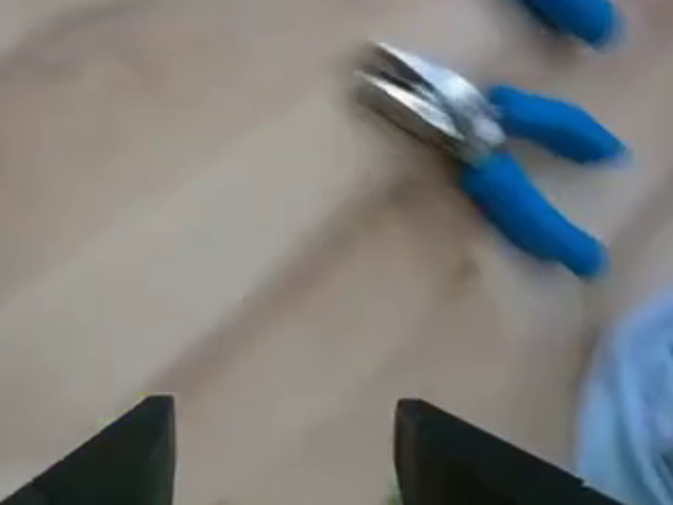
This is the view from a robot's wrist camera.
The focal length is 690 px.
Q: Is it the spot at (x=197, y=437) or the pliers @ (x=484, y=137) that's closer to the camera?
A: The spot at (x=197, y=437).
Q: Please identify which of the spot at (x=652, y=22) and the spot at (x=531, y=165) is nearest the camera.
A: The spot at (x=531, y=165).
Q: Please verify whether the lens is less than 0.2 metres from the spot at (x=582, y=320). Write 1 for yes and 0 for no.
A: 0
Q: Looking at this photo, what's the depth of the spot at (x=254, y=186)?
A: Roughly 0.228 metres.
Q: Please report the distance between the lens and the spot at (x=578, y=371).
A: Roughly 0.321 metres.
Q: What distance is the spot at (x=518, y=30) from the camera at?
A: Roughly 0.315 metres.
